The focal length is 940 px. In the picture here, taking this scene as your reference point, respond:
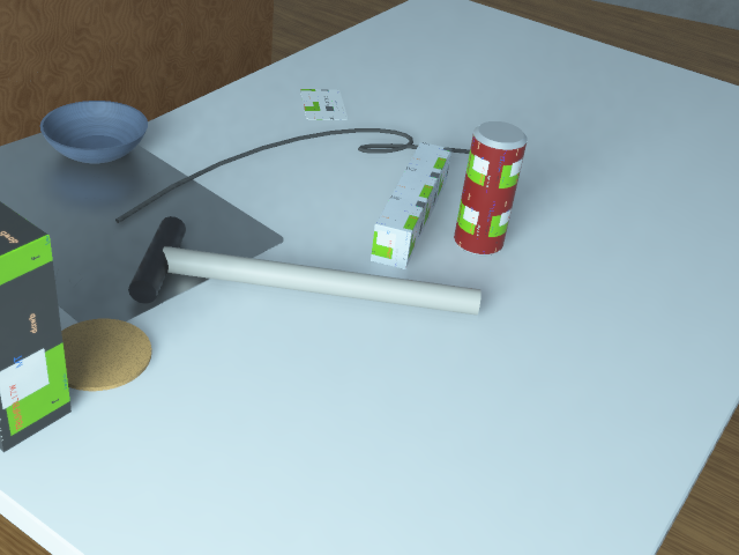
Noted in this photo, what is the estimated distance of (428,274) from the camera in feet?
3.129

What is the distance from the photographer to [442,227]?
1027mm

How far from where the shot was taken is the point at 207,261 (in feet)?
2.931

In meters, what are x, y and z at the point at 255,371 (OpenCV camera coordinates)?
(-0.099, 0.082, 0.813)

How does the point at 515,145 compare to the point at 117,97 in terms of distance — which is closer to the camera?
the point at 515,145

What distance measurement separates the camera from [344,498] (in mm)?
711

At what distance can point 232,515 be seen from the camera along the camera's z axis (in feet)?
2.255

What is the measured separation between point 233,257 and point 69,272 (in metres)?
0.159

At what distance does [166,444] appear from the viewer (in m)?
0.735

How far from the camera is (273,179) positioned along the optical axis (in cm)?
107.1

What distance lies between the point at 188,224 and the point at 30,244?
346 mm

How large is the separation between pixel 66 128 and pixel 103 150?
3.90 inches

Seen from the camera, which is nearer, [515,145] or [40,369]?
[40,369]

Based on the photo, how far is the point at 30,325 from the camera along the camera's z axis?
0.672 m

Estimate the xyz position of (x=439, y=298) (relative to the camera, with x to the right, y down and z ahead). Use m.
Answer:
(0.066, 0.020, 0.890)

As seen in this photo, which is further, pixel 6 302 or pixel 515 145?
pixel 515 145

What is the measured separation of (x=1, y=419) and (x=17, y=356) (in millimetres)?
54
